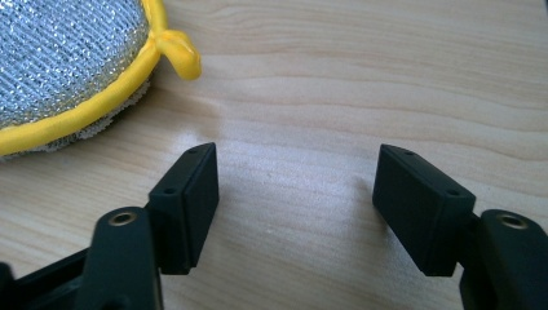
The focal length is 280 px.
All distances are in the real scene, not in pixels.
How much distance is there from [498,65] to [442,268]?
126mm

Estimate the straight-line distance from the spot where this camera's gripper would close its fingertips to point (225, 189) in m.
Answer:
0.029

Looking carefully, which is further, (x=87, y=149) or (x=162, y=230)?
(x=87, y=149)

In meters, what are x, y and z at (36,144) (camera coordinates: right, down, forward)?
(-0.081, -0.004, 0.095)

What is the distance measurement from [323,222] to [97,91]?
0.319ft

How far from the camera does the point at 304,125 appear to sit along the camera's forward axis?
126mm

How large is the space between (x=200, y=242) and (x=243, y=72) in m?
0.089

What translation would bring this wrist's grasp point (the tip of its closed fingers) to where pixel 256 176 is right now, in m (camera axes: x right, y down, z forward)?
(-0.016, 0.002, 0.004)

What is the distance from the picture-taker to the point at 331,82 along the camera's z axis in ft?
0.448

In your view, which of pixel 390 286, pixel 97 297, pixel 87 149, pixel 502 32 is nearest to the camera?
pixel 97 297

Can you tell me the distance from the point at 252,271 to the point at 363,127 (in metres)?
0.077

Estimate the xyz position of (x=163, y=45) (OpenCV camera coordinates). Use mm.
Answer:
(-41, -41, 105)

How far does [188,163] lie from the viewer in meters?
0.080

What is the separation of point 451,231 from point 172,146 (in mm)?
104

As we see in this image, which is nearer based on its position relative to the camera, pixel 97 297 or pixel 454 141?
pixel 97 297

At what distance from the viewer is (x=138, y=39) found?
11.2 cm

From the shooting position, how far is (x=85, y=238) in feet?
0.344

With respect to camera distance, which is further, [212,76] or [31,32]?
[212,76]

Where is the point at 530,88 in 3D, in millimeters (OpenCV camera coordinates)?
(125, -32, 136)

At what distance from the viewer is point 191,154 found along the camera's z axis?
8.6cm

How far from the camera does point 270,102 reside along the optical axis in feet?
0.430

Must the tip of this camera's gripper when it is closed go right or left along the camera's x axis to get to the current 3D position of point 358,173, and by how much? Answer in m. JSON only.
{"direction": "right", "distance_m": 0.027}

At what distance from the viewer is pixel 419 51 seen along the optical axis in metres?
0.146

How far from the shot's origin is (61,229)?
4.17 inches

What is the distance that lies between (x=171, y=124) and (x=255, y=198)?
0.051m

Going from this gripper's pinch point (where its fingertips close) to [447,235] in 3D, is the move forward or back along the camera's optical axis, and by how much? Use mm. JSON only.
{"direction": "back", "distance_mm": 45}

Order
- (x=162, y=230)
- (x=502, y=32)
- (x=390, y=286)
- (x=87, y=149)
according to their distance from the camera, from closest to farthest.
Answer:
(x=162, y=230)
(x=390, y=286)
(x=87, y=149)
(x=502, y=32)
